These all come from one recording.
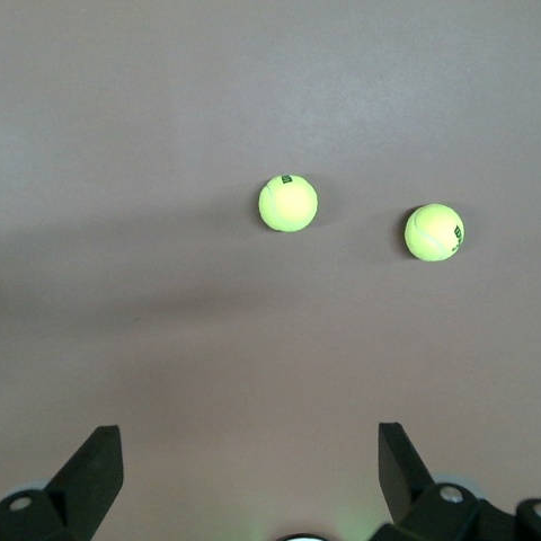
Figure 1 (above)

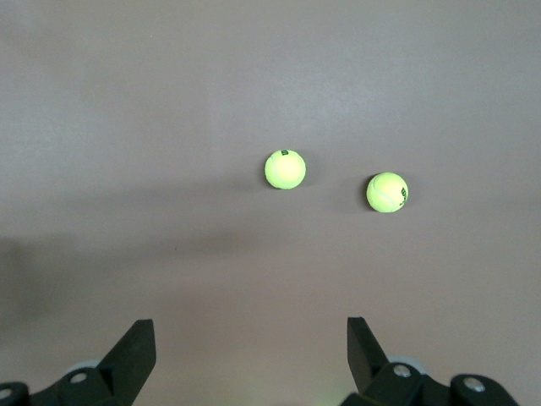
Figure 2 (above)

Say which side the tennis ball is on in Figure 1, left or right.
right
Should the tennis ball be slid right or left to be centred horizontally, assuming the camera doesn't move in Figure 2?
left
